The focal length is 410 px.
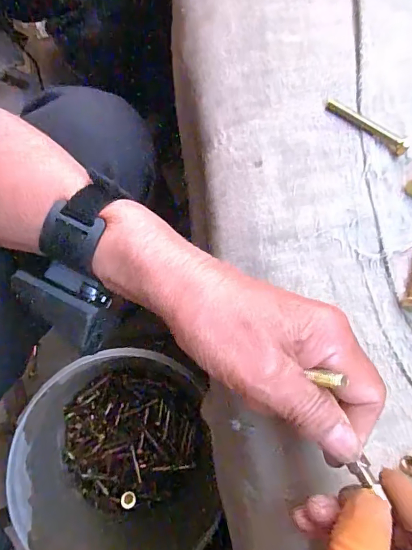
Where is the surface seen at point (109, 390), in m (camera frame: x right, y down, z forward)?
(-0.153, 0.183, 0.653)

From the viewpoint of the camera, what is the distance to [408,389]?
26.3 centimetres

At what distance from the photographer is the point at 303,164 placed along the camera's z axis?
0.943ft

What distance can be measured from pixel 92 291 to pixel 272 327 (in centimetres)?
11.4

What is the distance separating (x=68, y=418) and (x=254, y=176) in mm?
535

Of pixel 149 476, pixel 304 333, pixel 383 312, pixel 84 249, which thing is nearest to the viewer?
pixel 304 333

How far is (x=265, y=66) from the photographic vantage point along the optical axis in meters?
0.30

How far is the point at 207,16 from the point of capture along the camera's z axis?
12.36 inches

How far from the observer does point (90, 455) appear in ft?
2.13

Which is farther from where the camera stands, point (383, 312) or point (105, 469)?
point (105, 469)

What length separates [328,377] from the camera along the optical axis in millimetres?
192

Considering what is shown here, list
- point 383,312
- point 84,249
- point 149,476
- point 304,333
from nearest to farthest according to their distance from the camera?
point 304,333
point 84,249
point 383,312
point 149,476

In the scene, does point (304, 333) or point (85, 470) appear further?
point (85, 470)

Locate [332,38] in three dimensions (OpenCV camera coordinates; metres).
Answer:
(0.095, -0.178, 0.306)

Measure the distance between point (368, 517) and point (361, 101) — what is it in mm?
265

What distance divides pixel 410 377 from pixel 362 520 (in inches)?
4.22

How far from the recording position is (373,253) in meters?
0.28

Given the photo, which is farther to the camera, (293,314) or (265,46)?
(265,46)

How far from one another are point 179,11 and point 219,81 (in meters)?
0.09

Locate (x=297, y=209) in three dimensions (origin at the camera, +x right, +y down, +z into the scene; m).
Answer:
(0.062, -0.045, 0.281)

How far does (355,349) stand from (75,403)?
0.56 meters

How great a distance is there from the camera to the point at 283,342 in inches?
7.45

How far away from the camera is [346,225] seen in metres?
0.28
